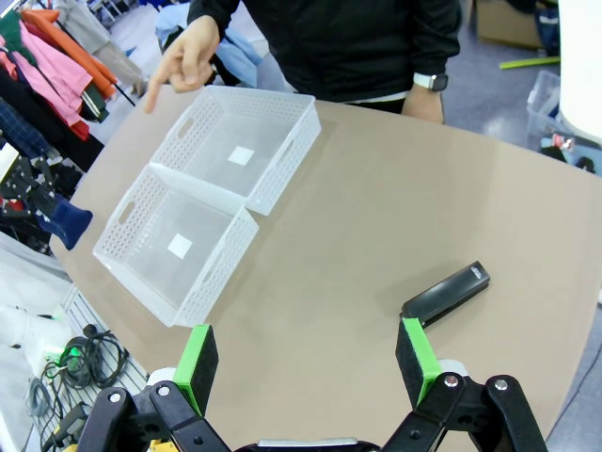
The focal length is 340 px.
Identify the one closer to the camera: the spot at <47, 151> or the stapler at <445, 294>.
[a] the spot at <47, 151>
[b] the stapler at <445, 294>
b
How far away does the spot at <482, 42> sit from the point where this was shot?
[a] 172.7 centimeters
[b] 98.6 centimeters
a
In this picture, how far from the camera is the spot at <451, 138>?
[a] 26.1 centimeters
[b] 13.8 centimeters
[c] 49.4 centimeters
c
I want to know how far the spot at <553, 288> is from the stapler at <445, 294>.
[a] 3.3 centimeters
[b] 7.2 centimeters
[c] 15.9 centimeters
c
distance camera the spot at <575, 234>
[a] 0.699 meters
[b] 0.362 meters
b
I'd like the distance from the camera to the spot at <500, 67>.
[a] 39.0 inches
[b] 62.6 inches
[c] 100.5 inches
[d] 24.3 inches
b
